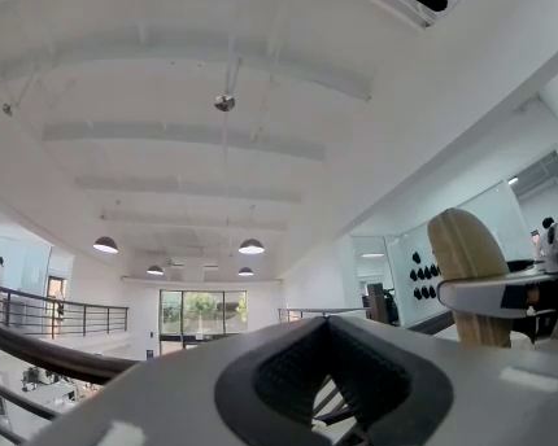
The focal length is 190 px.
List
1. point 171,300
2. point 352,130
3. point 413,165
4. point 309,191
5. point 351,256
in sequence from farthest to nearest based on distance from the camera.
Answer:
point 171,300, point 309,191, point 351,256, point 352,130, point 413,165

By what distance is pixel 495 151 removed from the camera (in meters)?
1.863

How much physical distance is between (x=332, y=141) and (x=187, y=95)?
2.550 metres

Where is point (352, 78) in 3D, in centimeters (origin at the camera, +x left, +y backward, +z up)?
(-90.8, -220.8, 202.8)

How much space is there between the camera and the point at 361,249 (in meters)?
3.992

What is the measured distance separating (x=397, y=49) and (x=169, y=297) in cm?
942.7

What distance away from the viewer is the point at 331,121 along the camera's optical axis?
297.8 cm

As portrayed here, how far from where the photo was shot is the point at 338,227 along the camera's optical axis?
3.093m

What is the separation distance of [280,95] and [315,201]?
223.7 centimetres

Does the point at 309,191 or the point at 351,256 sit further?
the point at 309,191

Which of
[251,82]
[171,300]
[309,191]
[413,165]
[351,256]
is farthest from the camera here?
[171,300]

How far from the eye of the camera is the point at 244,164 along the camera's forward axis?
12.896ft

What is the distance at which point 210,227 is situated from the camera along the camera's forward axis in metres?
5.678

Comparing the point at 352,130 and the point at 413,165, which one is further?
the point at 352,130

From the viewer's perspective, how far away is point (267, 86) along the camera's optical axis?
2.373 m

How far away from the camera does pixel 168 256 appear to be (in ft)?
21.877

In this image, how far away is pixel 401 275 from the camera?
3.719m

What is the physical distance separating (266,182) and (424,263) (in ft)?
12.946

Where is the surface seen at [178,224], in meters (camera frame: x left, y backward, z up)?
(2.835, -5.488, -0.054)

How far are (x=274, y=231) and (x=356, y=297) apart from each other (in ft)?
11.294

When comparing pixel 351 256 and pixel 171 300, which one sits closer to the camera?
pixel 351 256

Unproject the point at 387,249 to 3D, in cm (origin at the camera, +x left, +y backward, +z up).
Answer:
(-242.9, -395.4, -62.2)

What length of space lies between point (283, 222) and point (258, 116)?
3.629 meters
